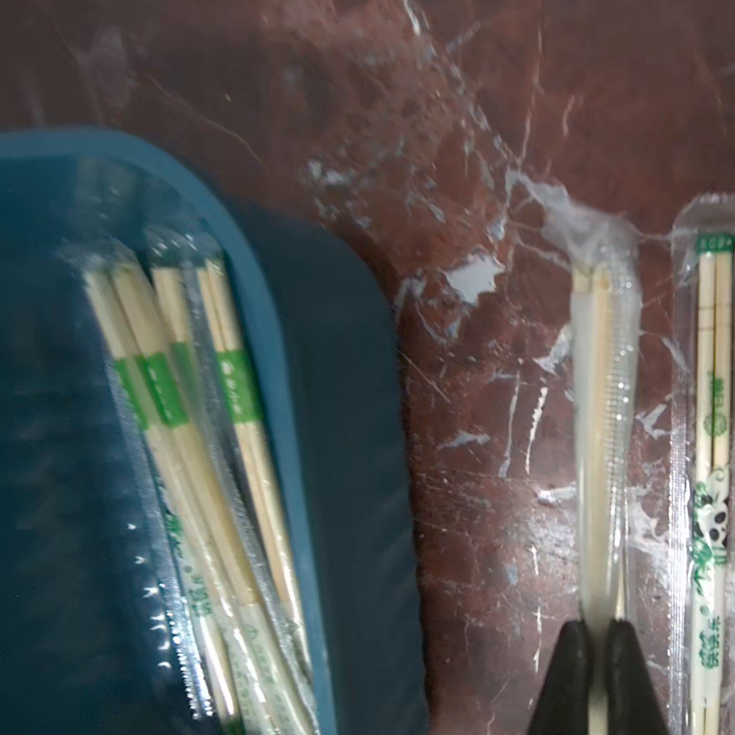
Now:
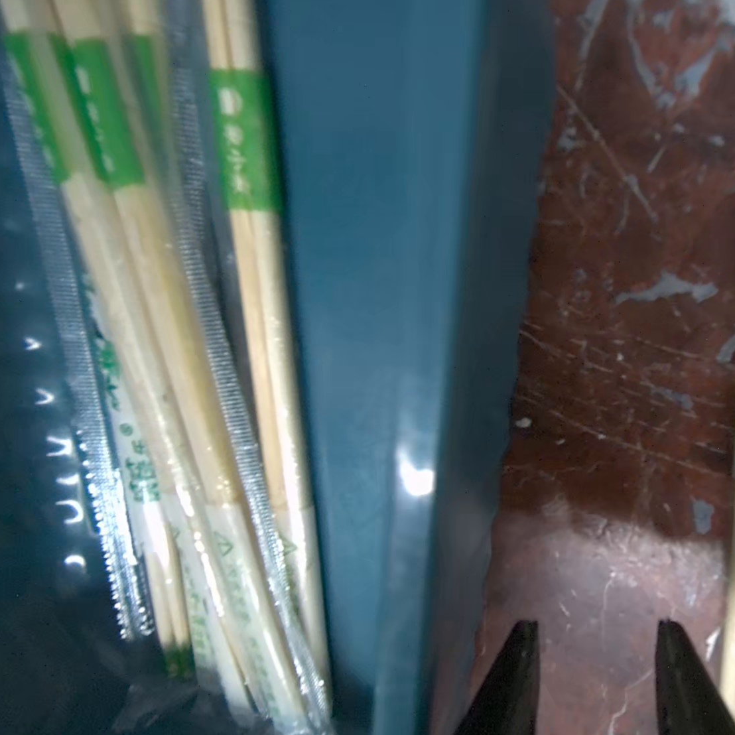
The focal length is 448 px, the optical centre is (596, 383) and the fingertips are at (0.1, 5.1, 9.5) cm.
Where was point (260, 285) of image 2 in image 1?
[256, 463]
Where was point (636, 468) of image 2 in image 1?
[468, 547]
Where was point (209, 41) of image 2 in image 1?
[213, 338]
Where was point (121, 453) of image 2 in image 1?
[186, 585]
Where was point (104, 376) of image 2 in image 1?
[172, 537]
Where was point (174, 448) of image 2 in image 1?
[217, 574]
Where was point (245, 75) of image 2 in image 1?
[234, 352]
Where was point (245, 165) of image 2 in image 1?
[239, 399]
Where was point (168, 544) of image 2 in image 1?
[219, 642]
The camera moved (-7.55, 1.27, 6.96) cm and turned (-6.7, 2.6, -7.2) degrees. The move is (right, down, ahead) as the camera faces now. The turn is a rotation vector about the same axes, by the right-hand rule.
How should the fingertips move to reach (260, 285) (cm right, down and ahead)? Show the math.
Same point in image 1: (256, 463)
Lens distortion: small, but non-square pixels can throw off triangulation
Estimated depth ~ 10.6 cm
Right of the camera = (x - centre x) * depth / focal length = (260 - 596) * 10.6 / 448 = -8.0 cm
Down from the camera = (y - centre y) * depth / focal length = (285 - 383) * 10.6 / 448 = -2.3 cm
Offset = (right, down, depth) - fingertips = (-8.0, -2.3, 10.6) - (0.1, 5.1, 9.5) = (-8.1, -7.4, 1.1) cm
Would the fingertips close on that exact spot? no
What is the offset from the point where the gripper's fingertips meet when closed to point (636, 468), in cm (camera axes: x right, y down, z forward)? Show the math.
Same point in image 1: (468, 547)
Lens distortion: small
Corrected for the turn = (468, 547) rotated by (6.7, -2.6, 7.2) degrees = (434, 474)
Shift in x = 434 - 636 = -202 px
Pixels from centre = 434 - 596 = -162 px
Depth = (focal length * move right - pixels from centre * move ahead) / shift = (448 * (-7.55) - (-162) * 6.96) / (-202) = (-3382.4 - (-1127.52)) / (-202) = -2254.88 / (-202) = 11.2 cm
Right of the camera = (x - centre x) * depth / focal length = (636 - 596) * 11.2 / 448 = 1.0 cm
Down from the camera = (y - centre y) * depth / focal length = (468 - 383) * 11.2 / 448 = 2.1 cm
Offset = (right, down, depth) - fingertips = (1.0, 2.1, 11.2) - (0.1, 5.1, 9.5) = (0.9, -3.0, 1.7) cm
Would the fingertips close on that exact spot? no
